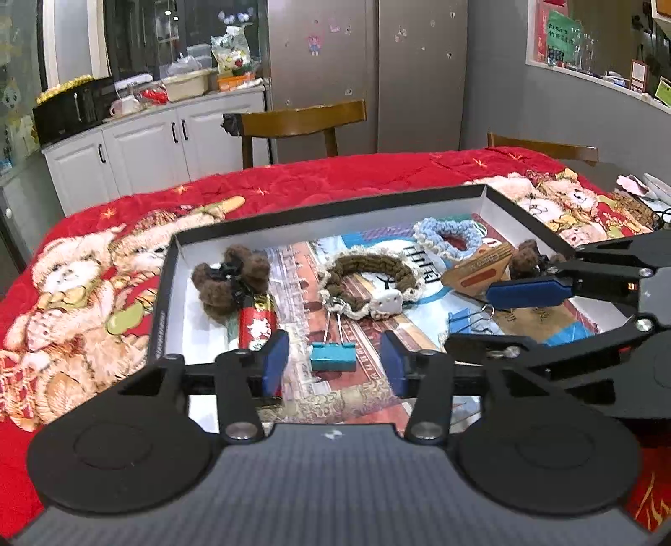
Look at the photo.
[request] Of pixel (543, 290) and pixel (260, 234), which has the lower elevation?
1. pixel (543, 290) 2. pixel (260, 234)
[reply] 2. pixel (260, 234)
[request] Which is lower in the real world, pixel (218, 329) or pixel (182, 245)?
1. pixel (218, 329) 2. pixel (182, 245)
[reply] 1. pixel (218, 329)
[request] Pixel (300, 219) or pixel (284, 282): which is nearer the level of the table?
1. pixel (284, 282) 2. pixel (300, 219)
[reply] 1. pixel (284, 282)
